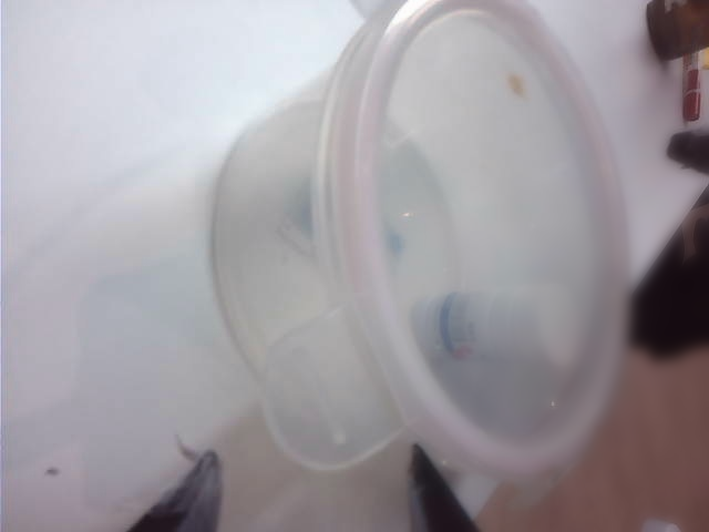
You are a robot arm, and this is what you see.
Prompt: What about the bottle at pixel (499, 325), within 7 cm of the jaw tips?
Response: no

